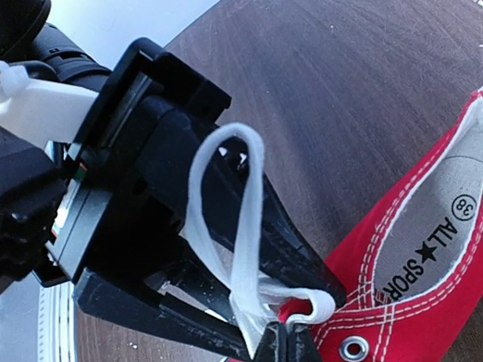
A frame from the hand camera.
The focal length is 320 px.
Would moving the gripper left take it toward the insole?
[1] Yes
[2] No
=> [2]
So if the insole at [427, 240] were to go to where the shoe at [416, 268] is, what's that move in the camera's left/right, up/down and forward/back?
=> left 0.5 centimeters, then down 1.1 centimeters, then back 0.2 centimeters
